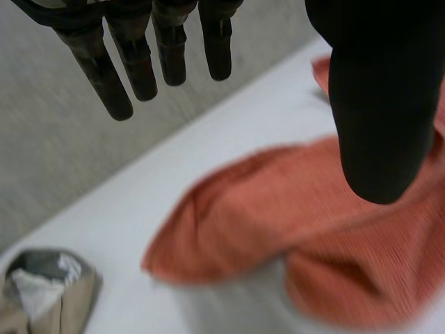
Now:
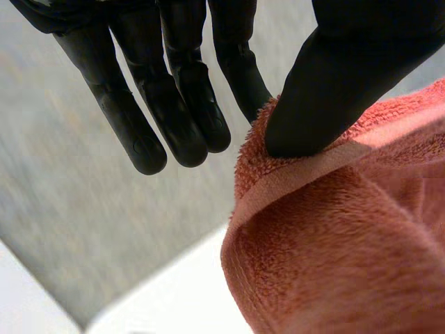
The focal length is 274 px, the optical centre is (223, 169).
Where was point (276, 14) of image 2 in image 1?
out of view
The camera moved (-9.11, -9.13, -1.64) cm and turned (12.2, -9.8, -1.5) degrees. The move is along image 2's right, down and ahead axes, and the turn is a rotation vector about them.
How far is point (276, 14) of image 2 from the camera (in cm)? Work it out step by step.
Match in image 1: out of view, so can't triangulate
Estimated depth ≈ 70.8 cm
